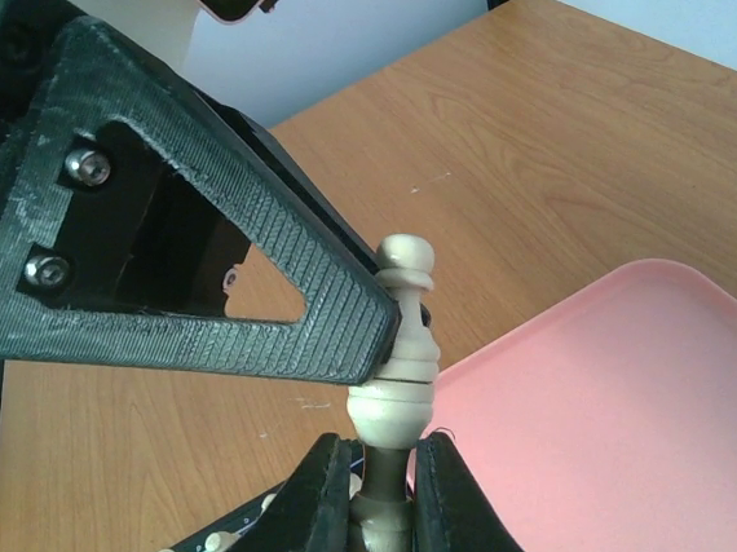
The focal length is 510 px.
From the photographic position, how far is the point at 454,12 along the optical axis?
667 millimetres

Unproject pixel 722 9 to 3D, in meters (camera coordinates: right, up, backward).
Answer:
(0.295, 0.222, -0.414)

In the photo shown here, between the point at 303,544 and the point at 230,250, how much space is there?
0.094 meters

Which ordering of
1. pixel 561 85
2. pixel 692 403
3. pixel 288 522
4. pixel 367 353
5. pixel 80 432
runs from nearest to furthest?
pixel 288 522, pixel 367 353, pixel 692 403, pixel 80 432, pixel 561 85

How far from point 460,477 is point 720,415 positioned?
26.5 cm

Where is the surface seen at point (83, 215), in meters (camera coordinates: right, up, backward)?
(-0.055, 0.012, -0.099)

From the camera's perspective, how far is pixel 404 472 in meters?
0.088

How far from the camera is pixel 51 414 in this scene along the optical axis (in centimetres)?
42.5

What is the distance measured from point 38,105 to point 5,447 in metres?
0.436

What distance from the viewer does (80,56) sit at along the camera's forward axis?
9.3 cm

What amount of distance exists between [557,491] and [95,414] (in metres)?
0.353

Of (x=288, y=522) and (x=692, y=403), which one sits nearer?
(x=288, y=522)

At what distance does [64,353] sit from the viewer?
0.308 feet

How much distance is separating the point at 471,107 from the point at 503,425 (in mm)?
335

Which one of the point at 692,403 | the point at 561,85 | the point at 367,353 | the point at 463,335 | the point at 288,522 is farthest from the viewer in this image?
the point at 561,85

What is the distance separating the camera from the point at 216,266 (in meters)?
0.135

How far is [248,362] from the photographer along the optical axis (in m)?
0.089

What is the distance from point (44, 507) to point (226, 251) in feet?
1.158

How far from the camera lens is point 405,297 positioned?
9.8 cm

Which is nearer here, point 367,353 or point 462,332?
point 367,353

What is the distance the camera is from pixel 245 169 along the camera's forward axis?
90 mm

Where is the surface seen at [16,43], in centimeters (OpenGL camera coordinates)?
(-6.1, 4.0, -8.9)

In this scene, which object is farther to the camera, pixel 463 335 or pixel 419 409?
pixel 463 335
